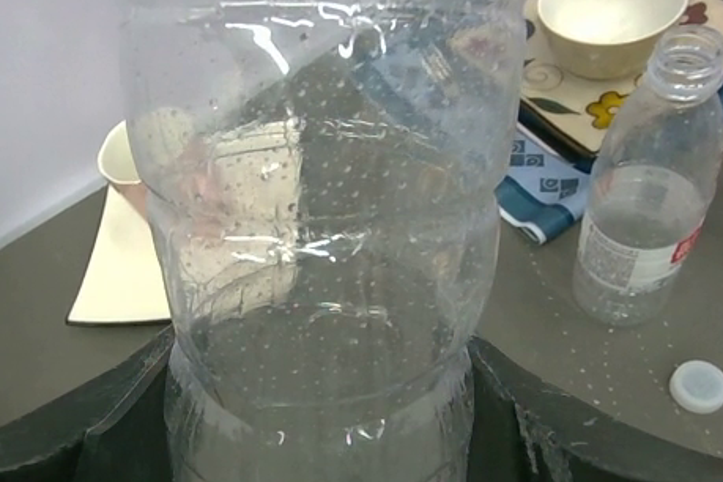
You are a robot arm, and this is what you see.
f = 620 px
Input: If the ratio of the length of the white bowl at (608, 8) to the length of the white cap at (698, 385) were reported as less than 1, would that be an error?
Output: yes
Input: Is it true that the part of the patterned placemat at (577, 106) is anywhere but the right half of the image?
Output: no
